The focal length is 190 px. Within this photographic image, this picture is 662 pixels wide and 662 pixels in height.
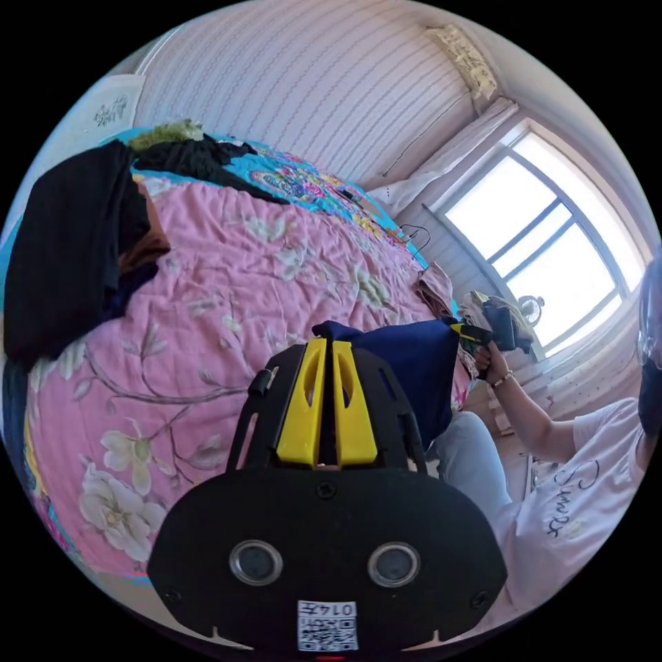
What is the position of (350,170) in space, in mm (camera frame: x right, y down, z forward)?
(160, -1674, 1518)

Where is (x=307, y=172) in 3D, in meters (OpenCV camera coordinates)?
(-0.187, -1.114, 1.025)

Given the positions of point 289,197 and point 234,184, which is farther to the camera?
point 289,197

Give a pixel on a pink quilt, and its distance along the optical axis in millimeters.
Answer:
[227, 276], 309 millimeters

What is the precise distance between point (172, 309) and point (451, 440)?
2.531 feet

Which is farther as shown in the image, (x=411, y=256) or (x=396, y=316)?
(x=411, y=256)

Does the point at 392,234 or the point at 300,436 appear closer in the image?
the point at 300,436

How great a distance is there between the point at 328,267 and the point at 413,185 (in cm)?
198.8

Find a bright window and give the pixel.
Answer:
(545, 255)

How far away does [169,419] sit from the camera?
163 millimetres

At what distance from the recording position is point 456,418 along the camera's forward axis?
0.564 m

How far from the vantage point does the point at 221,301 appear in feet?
0.916

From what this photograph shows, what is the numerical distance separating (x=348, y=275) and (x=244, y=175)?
0.635 meters

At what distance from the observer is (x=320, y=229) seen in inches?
23.77

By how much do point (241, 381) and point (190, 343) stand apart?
3.49 inches

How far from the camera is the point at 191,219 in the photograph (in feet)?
1.014

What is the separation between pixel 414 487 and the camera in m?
0.045

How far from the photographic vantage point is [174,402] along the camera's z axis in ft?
0.574

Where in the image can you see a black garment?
[65, 241]

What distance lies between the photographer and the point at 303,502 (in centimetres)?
4.2
